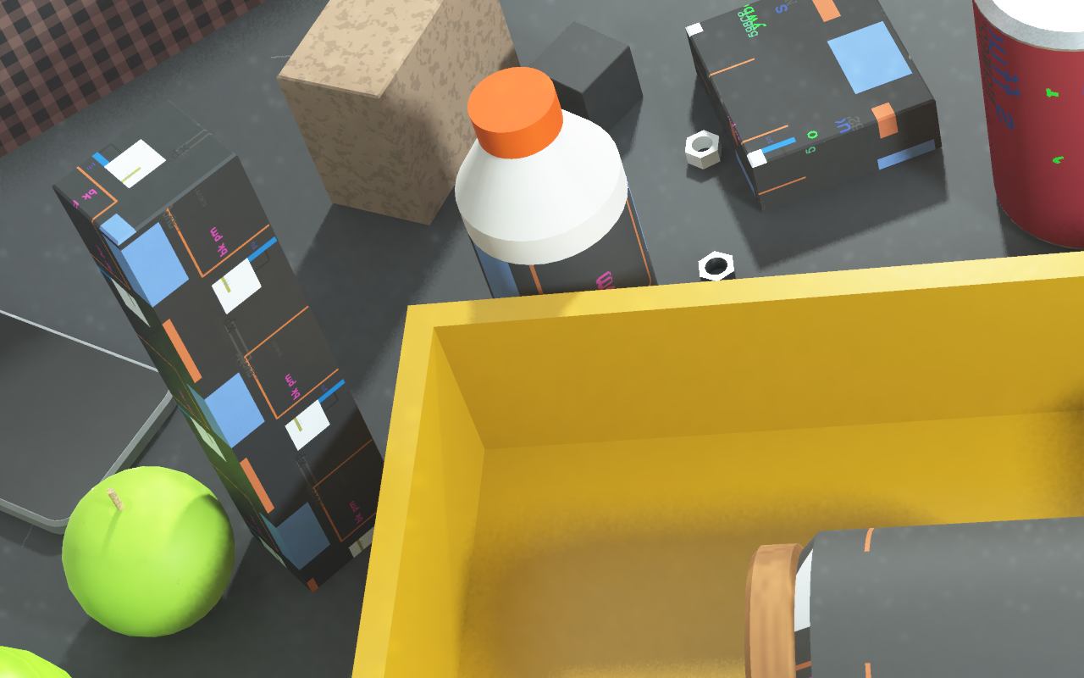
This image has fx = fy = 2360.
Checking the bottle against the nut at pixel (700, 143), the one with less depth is the bottle.
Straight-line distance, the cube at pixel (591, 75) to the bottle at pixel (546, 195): 14.3 centimetres.
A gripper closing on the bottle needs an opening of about 5.8 centimetres.
